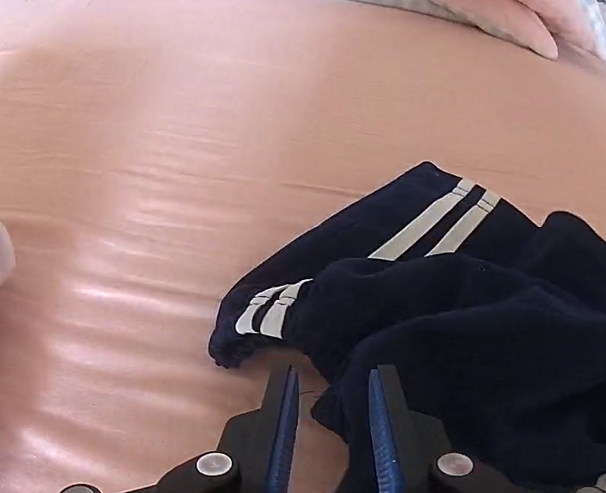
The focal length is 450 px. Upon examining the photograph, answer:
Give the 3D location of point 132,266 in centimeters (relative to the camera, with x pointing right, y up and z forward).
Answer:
(-8.6, -0.9, 21.8)

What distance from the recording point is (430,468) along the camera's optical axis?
0.07m

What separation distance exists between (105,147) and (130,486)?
20.2 cm

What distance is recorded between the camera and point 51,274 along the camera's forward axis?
8.10 inches

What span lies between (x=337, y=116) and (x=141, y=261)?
182 mm

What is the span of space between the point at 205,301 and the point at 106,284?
5.0cm

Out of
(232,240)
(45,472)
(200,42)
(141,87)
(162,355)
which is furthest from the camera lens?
(200,42)

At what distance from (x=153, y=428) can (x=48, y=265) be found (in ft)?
0.33

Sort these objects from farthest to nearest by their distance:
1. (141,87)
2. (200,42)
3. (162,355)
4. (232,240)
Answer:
(200,42) > (141,87) > (232,240) > (162,355)

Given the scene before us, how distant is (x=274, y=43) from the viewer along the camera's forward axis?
39.1cm

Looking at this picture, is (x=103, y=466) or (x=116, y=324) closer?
(x=103, y=466)

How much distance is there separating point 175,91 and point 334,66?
0.471ft

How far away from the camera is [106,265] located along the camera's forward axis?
215mm

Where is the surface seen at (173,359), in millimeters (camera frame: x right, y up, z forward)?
(-58, -49, 193)

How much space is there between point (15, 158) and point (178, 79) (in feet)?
0.45

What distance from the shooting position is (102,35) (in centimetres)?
36.0

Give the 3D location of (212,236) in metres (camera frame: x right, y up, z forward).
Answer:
(-0.048, 0.005, 0.239)

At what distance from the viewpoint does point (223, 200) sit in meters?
0.26

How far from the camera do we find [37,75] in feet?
1.00

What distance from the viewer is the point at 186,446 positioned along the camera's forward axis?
170 mm

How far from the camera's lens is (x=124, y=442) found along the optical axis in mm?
165

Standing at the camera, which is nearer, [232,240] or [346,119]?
[232,240]

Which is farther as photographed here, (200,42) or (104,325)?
(200,42)
